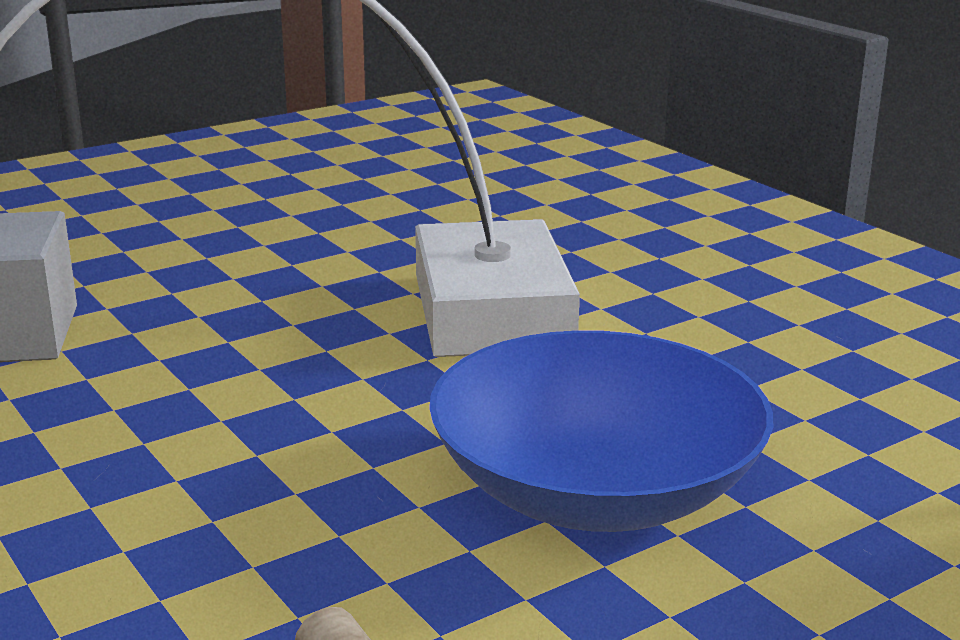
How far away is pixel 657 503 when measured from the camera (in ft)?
1.78

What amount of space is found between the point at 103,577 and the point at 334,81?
4.772ft

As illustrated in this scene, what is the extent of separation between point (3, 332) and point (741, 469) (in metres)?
0.41

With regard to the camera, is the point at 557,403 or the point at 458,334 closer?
the point at 557,403

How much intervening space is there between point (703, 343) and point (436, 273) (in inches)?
6.28

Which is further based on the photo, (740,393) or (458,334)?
(458,334)

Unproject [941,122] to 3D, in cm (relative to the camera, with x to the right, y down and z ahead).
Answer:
(130.2, -55.7, 374.1)

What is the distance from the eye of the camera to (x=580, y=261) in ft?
2.88

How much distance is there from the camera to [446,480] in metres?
0.63

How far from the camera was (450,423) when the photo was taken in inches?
24.33

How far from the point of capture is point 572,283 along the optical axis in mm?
751

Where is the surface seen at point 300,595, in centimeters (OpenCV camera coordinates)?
(-7.4, 11.4, 54.9)

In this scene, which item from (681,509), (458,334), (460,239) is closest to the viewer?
(681,509)

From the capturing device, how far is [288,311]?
805 millimetres

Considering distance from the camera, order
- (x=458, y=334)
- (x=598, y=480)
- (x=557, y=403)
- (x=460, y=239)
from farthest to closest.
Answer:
(x=460, y=239)
(x=458, y=334)
(x=557, y=403)
(x=598, y=480)

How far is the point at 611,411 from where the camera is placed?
668 millimetres

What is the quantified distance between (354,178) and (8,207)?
256mm

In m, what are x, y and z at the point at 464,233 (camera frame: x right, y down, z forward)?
(-0.010, -0.054, 0.821)

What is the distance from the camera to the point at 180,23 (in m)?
4.82

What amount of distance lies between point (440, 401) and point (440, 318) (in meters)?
0.13

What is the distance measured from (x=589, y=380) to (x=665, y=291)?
0.585 feet

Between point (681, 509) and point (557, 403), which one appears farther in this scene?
point (557, 403)

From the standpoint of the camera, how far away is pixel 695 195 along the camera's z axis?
3.274 ft
